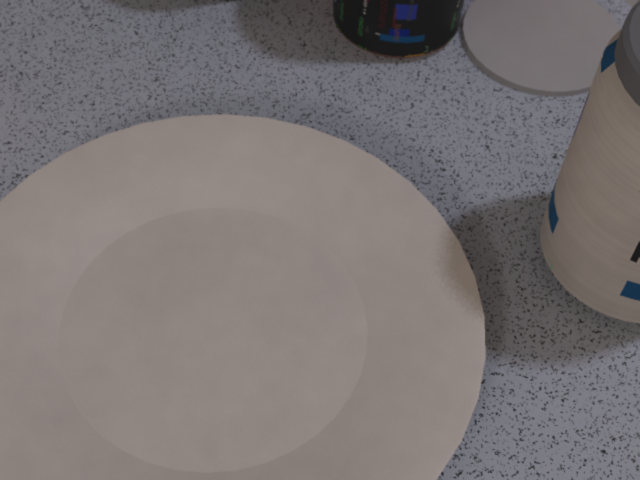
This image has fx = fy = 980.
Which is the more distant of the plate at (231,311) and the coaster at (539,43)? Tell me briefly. the coaster
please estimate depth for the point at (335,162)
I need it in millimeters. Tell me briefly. Close to 486 mm.
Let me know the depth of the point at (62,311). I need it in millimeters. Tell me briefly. I'd estimate 440 mm.
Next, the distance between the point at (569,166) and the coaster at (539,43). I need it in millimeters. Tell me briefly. Looks like 156 mm.
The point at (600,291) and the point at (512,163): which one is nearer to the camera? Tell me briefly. That would be the point at (600,291).
